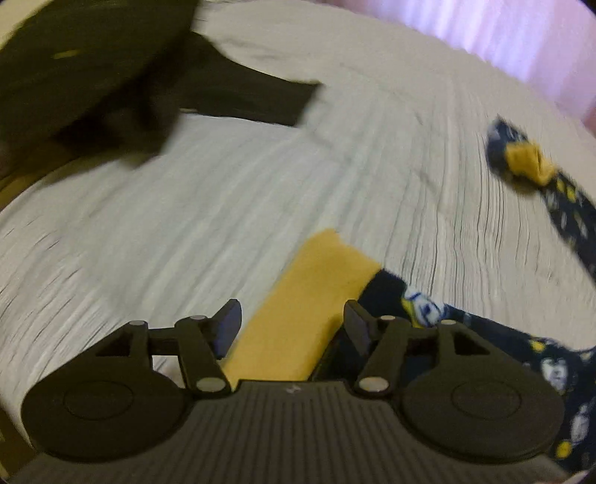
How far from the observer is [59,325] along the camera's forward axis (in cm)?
17.7

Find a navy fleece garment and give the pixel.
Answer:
(522, 354)

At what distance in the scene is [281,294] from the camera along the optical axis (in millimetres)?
194

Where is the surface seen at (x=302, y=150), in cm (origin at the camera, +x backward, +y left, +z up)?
(-33.1, -1.6, 10.6)

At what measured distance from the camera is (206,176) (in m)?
0.280

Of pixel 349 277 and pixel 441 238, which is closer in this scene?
pixel 349 277

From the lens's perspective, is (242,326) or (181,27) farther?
(181,27)

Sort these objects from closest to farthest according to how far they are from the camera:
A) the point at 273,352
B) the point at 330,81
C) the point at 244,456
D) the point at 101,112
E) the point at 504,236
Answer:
the point at 244,456
the point at 273,352
the point at 101,112
the point at 504,236
the point at 330,81

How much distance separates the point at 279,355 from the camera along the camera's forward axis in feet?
0.555

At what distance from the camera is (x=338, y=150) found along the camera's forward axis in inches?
13.37

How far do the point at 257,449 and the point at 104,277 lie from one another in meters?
0.229

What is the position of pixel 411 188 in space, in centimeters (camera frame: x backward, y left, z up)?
(-31.7, -14.9, 6.0)

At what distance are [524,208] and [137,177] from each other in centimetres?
52.8

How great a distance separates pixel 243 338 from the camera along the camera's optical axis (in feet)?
0.592

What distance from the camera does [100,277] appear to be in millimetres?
207

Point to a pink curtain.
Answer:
[522, 37]

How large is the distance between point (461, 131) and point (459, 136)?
2.3 cm

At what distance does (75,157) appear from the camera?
0.269 meters

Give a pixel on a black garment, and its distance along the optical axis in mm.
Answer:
[112,75], 214 mm

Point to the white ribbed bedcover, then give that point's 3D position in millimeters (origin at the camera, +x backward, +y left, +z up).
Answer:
(261, 186), at (-275, 28, 50)

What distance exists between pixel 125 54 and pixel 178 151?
0.139 m
